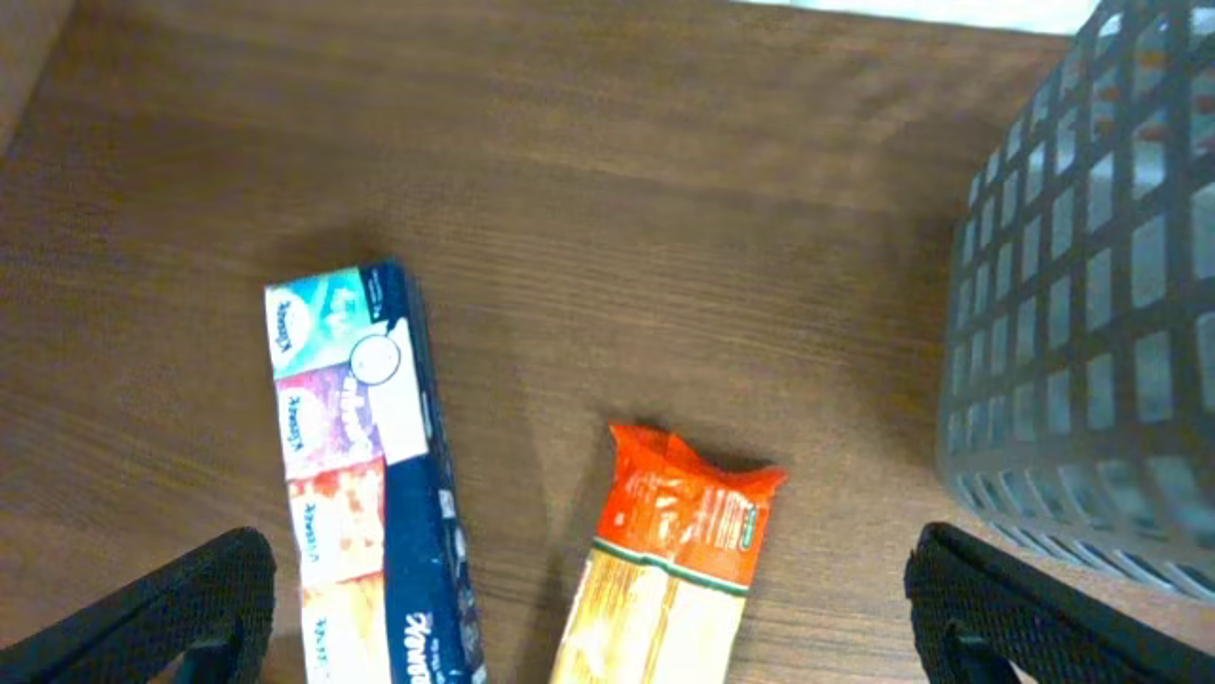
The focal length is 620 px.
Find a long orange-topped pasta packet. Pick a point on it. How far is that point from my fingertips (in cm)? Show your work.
Where the fingertips would meet: at (602, 561), depth ≈ 9.5 cm
Long orange-topped pasta packet: at (655, 614), depth ≈ 30.3 cm
Ahead = object depth - fingertip depth = 30.3 - 9.5 = 20.8 cm
Right of the fingertips ≈ 2.4 cm
Down from the fingertips ≈ 10.0 cm
Distance = √(ahead² + right² + down²) = √(20.8² + 2.4² + 10.0²) = 23.2 cm
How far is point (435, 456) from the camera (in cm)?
32.5
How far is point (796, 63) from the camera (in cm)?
42.0
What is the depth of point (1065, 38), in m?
0.41
